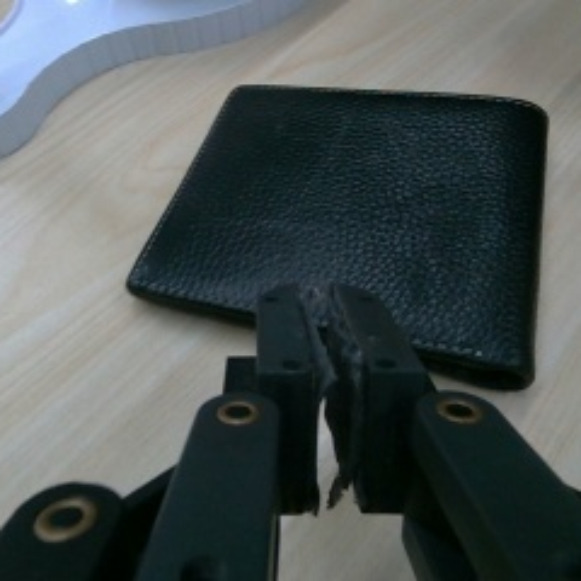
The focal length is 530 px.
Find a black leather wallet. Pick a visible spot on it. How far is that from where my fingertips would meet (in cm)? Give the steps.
Where the fingertips would meet: pixel (318, 325), depth: about 11.4 cm
Black leather wallet: pixel (369, 190), depth: about 16.4 cm
Forward = object depth - fingertip depth = 16.4 - 11.4 = 5.0 cm
Right of the fingertips: about 2.0 cm
Down from the fingertips: about -3.9 cm
Distance = sqrt(forward^2 + right^2 + down^2) = sqrt(5.0^2 + 2.0^2 + (-3.9)^2) = 6.6 cm
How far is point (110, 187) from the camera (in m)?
0.193
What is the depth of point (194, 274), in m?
0.154
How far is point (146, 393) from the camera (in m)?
0.146
